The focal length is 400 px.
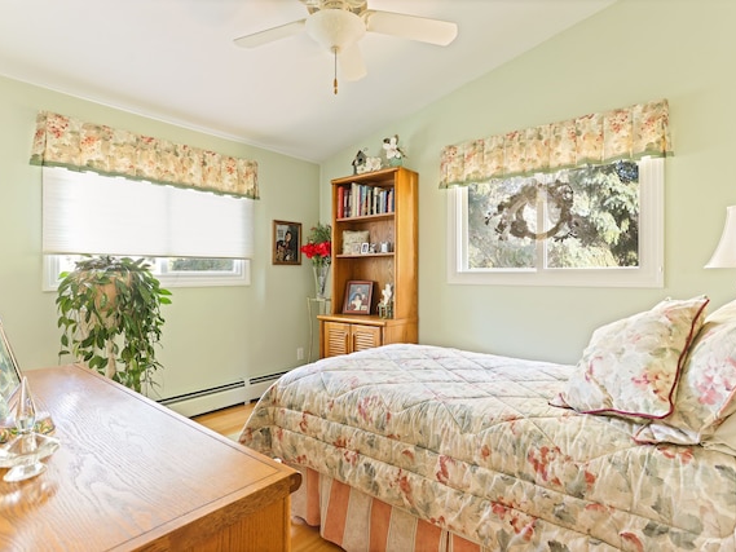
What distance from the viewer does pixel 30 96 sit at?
102 inches

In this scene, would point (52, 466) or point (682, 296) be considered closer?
point (52, 466)

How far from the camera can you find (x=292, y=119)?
3413mm

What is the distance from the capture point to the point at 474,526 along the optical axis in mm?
1317

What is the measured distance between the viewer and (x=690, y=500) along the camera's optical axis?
1000 mm

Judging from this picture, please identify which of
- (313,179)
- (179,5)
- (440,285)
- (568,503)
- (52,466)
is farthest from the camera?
(313,179)

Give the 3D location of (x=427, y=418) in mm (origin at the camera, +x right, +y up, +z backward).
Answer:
(227, -541, -1527)

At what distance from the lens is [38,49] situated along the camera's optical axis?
2314 millimetres

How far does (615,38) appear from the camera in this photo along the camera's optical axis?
252cm

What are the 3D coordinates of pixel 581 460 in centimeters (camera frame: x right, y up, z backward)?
(63, -55, -118)

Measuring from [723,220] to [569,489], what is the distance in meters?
1.94

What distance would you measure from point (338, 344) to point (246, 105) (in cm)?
207

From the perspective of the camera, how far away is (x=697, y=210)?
225cm

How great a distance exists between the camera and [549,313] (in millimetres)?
2792

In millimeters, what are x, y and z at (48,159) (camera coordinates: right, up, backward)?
(-2022, 738, -2612)

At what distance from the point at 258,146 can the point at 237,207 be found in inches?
24.6

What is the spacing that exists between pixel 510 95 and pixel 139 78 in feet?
8.39

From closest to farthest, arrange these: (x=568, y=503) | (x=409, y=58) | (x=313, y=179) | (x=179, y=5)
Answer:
(x=568, y=503)
(x=179, y=5)
(x=409, y=58)
(x=313, y=179)

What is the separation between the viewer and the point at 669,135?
7.61 ft

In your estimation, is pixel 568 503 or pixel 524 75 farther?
pixel 524 75

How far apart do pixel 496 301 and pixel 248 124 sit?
2.48m

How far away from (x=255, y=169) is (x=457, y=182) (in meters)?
1.83

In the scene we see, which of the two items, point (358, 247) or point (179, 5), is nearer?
point (179, 5)
